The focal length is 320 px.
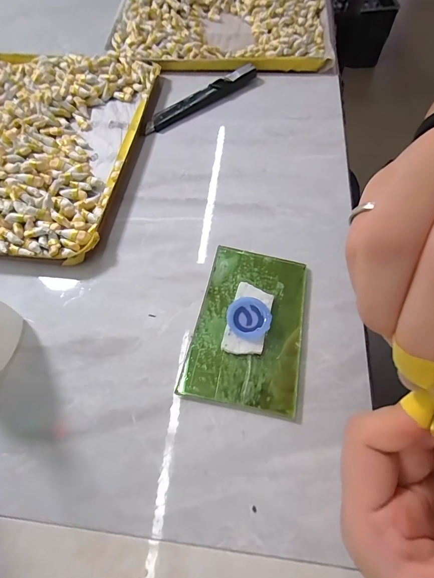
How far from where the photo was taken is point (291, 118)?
297 mm

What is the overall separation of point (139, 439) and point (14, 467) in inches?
2.70

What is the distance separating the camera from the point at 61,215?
234 mm

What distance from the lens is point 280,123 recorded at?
0.295 meters

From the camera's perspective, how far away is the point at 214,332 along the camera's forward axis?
20.1cm

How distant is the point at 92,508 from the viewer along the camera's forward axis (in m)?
0.165

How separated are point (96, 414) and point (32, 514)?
5.5 centimetres

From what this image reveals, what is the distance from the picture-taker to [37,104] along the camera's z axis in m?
0.290

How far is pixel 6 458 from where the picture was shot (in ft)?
0.577

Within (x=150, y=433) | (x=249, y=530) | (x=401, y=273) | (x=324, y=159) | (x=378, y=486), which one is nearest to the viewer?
(x=401, y=273)

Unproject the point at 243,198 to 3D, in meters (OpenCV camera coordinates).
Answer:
(0.021, -0.073, 0.255)

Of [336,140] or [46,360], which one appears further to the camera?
[336,140]

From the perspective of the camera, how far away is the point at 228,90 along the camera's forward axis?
308mm

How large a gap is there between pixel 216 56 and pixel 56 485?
388mm

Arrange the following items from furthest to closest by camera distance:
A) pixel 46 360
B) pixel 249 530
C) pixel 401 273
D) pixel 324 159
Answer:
pixel 324 159, pixel 46 360, pixel 249 530, pixel 401 273

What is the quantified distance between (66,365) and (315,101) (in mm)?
320

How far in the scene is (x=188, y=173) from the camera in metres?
0.269

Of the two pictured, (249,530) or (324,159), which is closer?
(249,530)

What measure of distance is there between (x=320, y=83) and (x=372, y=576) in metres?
0.381

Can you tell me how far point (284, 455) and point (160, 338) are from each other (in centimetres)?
10.0

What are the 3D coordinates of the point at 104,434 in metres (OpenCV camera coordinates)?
(-0.064, 0.083, 0.180)

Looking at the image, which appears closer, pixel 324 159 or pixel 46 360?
pixel 46 360

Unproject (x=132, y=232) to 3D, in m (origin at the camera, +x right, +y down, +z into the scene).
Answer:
(-0.065, -0.044, 0.243)
